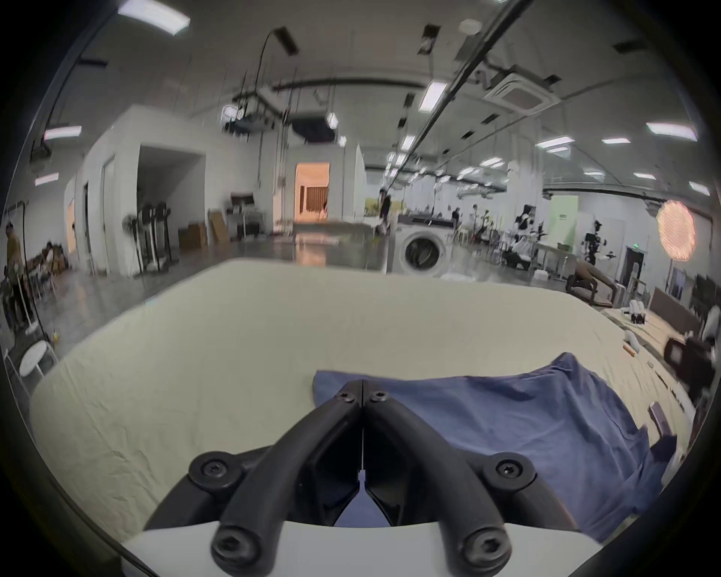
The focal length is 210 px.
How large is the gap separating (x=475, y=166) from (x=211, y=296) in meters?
9.561

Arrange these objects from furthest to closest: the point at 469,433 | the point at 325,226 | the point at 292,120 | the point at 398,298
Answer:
the point at 292,120 > the point at 325,226 > the point at 398,298 > the point at 469,433

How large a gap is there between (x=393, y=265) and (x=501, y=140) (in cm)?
829.4

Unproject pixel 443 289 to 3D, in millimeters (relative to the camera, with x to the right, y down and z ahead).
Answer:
(328, 1, 811)

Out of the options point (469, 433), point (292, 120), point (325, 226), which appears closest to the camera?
point (469, 433)

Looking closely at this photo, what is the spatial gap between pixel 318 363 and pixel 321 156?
23.671ft

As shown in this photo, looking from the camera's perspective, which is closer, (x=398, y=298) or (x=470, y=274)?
(x=398, y=298)

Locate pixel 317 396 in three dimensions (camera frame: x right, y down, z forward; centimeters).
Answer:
(-6.7, 16.4, 29.4)

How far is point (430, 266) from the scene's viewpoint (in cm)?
213.3

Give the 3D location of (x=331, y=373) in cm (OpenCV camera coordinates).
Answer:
(-5.0, 14.2, 33.8)

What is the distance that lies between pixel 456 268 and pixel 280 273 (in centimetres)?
350.6

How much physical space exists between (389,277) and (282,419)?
29.21 inches

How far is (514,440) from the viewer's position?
0.207m

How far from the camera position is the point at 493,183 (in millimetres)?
6910

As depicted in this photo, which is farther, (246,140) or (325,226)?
(246,140)

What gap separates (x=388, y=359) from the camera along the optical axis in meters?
0.397

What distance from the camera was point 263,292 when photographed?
64.7 centimetres

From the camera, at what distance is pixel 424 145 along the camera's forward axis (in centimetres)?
696.9

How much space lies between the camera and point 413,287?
0.803 m

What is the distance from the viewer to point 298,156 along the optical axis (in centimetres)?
590.0

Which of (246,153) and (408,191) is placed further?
(408,191)

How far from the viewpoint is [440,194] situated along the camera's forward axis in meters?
7.379

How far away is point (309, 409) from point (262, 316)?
0.314m
